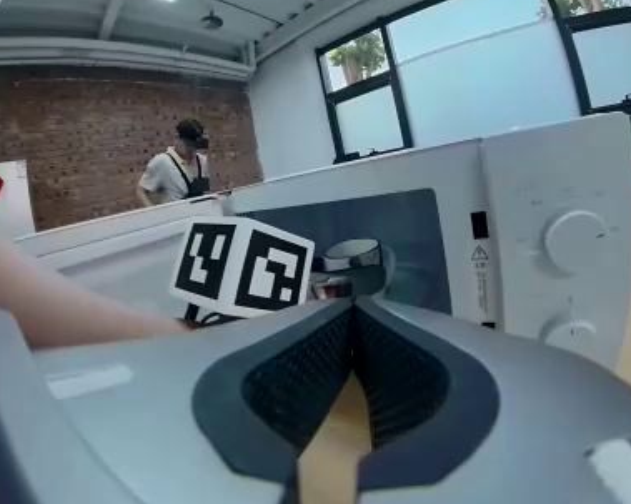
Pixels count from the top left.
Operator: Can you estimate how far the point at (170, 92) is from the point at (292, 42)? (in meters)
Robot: ~1.57 metres.
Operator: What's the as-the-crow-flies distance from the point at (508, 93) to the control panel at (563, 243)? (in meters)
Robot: ~2.43 metres.
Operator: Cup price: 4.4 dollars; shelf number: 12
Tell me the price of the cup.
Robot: 4.4 dollars
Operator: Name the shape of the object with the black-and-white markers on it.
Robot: A cube
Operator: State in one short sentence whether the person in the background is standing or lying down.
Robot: The person in the background is upright.
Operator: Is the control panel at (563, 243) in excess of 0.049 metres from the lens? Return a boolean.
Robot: True
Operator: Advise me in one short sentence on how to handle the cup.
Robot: Grip the cup gently by its side or handle and keep it upright in case it holds liquid.
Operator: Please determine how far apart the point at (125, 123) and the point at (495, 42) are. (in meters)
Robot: ~3.70 metres.
